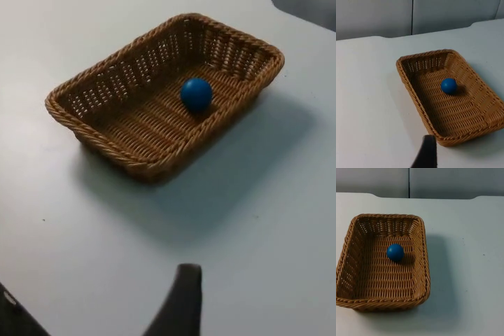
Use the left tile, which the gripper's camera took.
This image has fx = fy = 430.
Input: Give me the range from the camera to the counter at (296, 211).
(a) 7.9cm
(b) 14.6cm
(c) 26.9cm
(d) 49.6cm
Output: (d)
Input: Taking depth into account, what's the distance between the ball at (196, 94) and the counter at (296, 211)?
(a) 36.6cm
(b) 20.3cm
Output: (b)
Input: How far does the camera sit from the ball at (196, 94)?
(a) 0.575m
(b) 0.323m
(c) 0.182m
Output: (a)
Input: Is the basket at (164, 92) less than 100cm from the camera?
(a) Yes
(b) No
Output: (a)
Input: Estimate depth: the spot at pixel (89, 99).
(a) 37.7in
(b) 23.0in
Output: (b)
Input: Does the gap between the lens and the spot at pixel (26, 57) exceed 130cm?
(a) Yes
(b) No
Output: (b)
